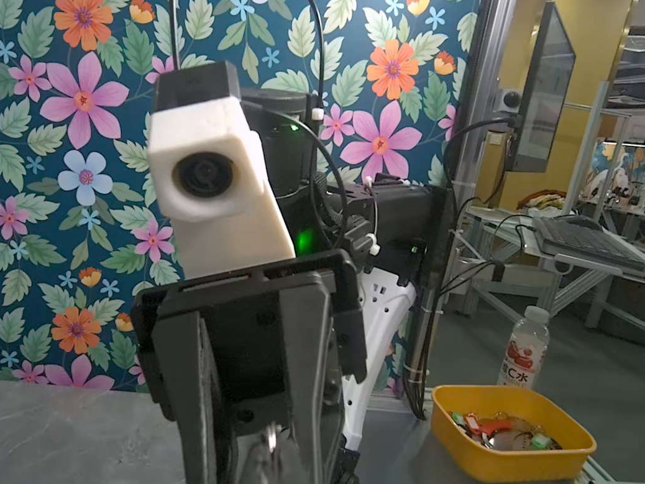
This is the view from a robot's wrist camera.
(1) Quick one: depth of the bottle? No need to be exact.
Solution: 0.84 metres
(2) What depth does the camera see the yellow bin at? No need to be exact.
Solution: 0.63 metres
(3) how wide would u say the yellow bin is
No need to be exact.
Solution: 0.26 metres
